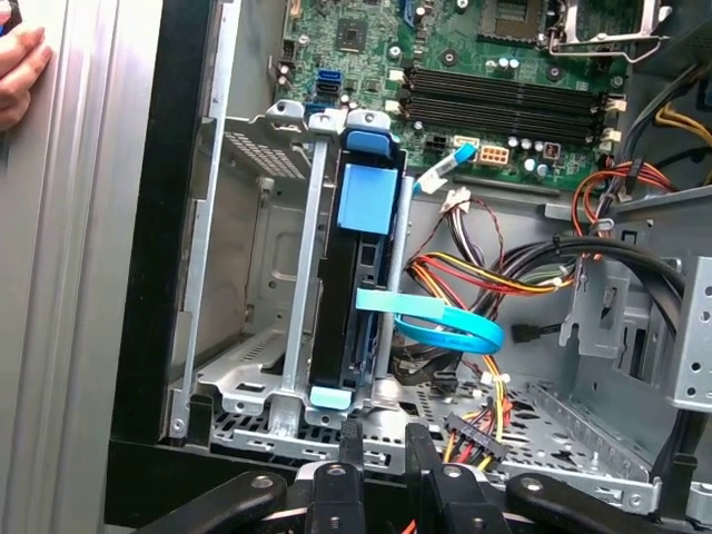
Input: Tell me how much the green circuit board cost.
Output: Can't tell from the photo.
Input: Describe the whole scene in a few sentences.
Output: An open computer case shows a green motherboard at the top and a metal drive cage below it, holding a black drive with blue plastic parts. A bright blue cable loops out beside bundles of black, red, yellow and orange wires. Black gripper parts reach in from the bottom edge, and part of a person's hand is visible at the upper left.
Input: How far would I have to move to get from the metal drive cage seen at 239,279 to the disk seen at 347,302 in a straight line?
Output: 14.3 cm
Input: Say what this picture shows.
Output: It shows the inside of an open desktop computer case, with black gripper parts at the bottom edge.
